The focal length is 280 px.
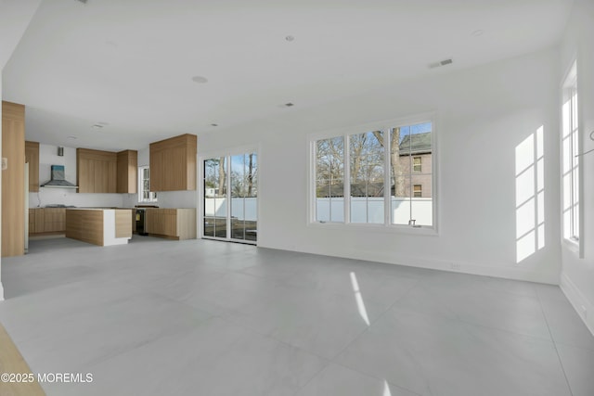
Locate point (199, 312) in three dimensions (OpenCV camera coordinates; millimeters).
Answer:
(-912, 1072, 2564)

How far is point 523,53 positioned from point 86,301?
235 inches

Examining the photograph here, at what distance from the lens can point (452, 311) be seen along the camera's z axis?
260 centimetres

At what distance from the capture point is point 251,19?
288cm

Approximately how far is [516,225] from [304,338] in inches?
129

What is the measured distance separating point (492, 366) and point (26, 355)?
303 centimetres

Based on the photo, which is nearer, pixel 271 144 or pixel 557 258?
pixel 557 258

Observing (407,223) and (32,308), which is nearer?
(32,308)

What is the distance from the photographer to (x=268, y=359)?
180 cm

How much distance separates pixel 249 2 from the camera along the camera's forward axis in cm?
262

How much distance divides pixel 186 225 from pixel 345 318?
6.40m

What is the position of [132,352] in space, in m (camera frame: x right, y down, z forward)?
(-1.12, 1.05, 1.87)

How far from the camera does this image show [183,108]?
563 centimetres

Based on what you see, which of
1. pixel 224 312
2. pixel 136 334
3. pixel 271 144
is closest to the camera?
pixel 136 334

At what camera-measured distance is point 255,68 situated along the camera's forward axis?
3939 millimetres

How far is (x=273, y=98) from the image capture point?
16.9ft

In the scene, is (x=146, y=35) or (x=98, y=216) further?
(x=98, y=216)

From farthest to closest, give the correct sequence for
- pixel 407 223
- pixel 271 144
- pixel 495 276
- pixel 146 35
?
pixel 271 144
pixel 407 223
pixel 495 276
pixel 146 35

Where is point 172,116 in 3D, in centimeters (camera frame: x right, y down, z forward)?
(-280, -183, 618)

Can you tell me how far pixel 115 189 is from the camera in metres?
10.3

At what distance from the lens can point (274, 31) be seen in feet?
10.1

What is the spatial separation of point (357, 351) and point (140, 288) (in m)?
2.66

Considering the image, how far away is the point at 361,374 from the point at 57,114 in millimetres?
7691
